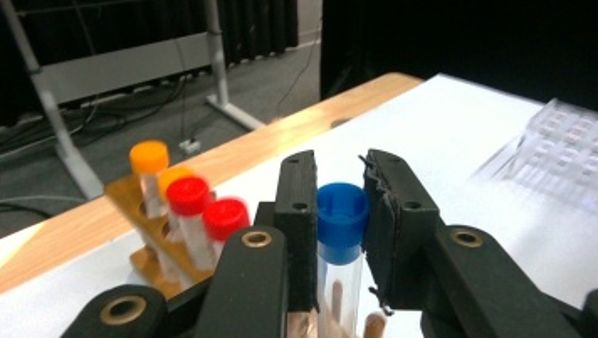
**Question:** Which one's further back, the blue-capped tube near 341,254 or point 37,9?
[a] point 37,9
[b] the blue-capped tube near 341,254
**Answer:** [a]

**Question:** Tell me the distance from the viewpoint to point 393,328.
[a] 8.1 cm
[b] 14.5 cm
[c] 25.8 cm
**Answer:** [c]

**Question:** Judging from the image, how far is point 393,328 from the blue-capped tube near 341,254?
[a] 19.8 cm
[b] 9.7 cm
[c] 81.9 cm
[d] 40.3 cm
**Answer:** [a]

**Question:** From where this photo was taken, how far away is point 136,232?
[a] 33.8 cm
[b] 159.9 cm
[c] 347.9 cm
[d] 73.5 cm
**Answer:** [a]

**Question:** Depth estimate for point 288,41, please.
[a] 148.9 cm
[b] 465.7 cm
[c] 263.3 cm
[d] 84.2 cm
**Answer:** [c]

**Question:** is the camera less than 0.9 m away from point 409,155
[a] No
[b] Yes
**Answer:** [b]

